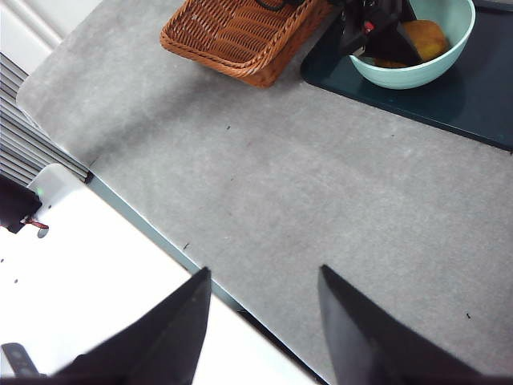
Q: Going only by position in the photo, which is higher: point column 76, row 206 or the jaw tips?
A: point column 76, row 206
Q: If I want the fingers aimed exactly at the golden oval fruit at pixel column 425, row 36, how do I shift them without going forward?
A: right: 15.5 centimetres; up: 8.5 centimetres
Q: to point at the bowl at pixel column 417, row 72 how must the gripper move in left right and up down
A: right: 13.9 centimetres; up: 5.4 centimetres
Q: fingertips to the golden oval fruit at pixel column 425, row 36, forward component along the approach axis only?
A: approx. 27.3 centimetres
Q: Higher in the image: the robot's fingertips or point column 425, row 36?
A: point column 425, row 36
